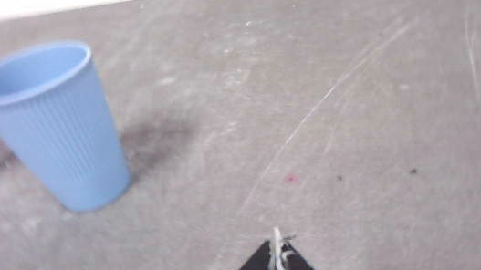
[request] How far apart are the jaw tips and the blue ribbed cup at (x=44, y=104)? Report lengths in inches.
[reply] 7.9 in
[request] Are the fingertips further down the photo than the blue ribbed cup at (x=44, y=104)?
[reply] yes
